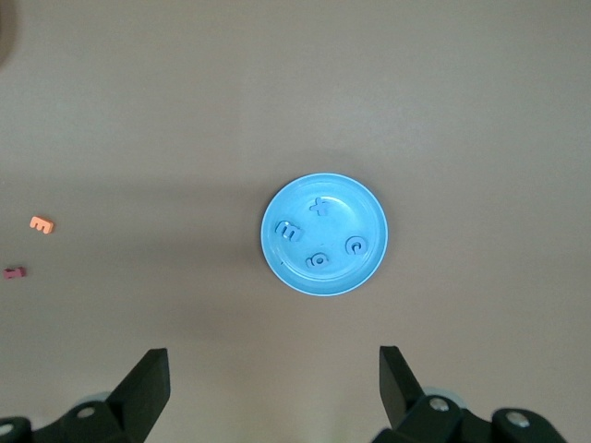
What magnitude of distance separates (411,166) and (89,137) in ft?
1.68

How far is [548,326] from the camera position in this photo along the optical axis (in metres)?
0.60

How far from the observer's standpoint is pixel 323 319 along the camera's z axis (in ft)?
2.00

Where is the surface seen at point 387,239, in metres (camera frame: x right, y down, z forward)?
(0.140, 0.026, 0.556)

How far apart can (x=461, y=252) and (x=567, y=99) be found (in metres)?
0.28

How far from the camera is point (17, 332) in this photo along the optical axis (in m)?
0.63

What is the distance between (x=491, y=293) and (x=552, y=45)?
1.275 feet

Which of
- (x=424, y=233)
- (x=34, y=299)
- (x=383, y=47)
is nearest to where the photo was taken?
(x=383, y=47)

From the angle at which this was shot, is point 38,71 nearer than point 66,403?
Yes

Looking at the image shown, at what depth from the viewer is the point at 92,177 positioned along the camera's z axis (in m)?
0.58

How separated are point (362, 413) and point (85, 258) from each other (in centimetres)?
55.8

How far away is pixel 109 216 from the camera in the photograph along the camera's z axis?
587 millimetres

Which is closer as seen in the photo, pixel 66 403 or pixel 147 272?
pixel 147 272

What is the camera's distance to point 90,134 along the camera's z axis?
563mm

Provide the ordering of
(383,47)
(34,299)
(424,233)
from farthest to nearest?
(34,299), (424,233), (383,47)

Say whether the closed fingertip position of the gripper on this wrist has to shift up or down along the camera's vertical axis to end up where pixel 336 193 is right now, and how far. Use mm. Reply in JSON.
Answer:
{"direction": "up", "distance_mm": 107}

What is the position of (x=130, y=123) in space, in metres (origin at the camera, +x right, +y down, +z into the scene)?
(-0.262, -0.157, 0.557)

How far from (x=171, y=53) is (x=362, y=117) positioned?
0.30 m

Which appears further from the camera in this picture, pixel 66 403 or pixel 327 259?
pixel 66 403

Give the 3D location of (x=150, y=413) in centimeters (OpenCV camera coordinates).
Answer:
(-5.4, 7.0, 13.0)

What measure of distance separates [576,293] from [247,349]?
0.56 metres

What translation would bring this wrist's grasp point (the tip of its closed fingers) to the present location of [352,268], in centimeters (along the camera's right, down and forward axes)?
(10.0, 1.4, 42.2)

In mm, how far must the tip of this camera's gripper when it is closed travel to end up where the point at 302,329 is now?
468

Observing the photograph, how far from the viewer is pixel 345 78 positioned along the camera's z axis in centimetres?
53.6

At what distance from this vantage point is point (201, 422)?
2.156ft

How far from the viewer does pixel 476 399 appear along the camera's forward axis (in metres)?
0.63

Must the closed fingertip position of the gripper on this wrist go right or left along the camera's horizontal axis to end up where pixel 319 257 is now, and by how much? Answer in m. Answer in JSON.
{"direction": "right", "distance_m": 0.047}
